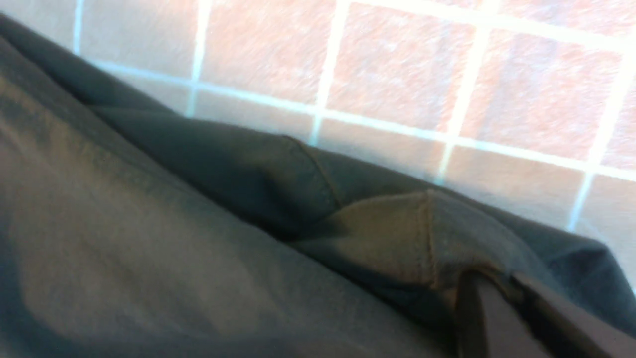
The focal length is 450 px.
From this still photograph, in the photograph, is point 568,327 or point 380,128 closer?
point 568,327

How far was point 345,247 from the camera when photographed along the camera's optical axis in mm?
143

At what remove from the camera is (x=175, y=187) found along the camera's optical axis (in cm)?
15.7

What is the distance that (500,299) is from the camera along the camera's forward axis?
0.313ft

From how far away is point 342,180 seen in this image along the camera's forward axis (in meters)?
0.16

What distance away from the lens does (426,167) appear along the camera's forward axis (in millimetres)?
157

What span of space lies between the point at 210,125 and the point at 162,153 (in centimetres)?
2.0

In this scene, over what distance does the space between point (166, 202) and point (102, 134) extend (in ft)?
0.11

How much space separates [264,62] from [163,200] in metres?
0.06

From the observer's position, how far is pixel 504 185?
0.15m

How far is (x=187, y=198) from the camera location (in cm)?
15.6

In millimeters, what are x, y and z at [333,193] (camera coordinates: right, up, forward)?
(2, -2, 156)

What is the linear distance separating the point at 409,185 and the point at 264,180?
51 millimetres

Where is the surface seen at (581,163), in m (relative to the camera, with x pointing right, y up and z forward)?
(0.085, 0.008, 0.151)

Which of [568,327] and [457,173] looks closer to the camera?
[568,327]

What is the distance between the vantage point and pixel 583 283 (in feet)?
0.49

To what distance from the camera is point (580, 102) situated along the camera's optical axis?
148 mm

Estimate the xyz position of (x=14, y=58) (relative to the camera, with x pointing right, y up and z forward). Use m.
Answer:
(-0.111, 0.045, 0.160)

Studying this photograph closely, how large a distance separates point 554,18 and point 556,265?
0.257 ft
